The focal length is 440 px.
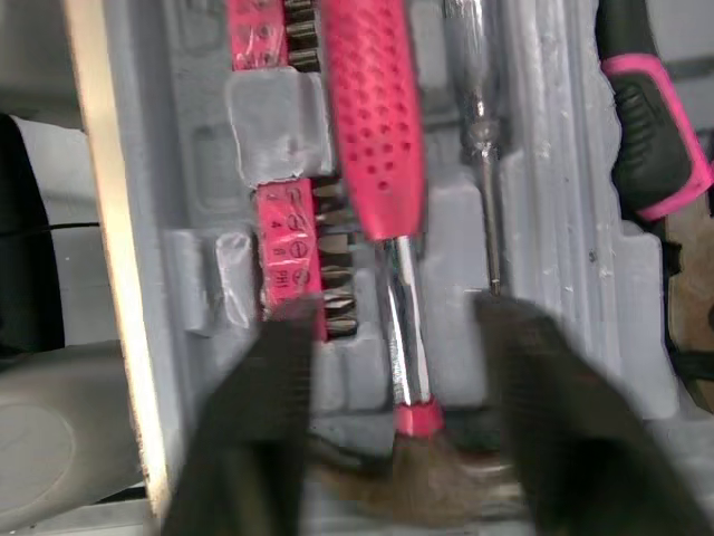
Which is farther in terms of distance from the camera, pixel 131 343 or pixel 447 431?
pixel 131 343

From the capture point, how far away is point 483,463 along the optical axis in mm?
122

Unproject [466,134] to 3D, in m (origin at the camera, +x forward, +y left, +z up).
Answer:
(0.125, -0.031, 0.039)

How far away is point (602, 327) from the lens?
12.0 cm

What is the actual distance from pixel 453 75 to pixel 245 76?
0.06 m

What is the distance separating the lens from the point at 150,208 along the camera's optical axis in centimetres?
13.0

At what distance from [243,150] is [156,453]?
10.7 centimetres

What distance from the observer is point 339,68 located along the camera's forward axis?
12.1cm

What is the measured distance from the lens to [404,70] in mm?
120

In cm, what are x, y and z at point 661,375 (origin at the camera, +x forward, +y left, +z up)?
(12.1, -8.5, -2.9)

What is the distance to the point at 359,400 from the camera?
12.9 cm

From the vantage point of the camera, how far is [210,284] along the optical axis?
135 mm

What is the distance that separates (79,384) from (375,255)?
22.0 cm

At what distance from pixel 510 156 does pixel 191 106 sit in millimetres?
97

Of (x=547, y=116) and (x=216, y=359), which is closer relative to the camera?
(x=547, y=116)

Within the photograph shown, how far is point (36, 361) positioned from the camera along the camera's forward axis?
0.845 feet

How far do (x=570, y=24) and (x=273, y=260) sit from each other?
10.4 cm

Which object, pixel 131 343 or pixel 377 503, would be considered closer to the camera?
pixel 377 503

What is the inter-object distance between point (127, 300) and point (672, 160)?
0.558ft

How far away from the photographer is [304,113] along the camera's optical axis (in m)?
0.12

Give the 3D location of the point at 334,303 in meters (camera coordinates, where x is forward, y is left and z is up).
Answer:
(0.129, 0.007, -0.009)
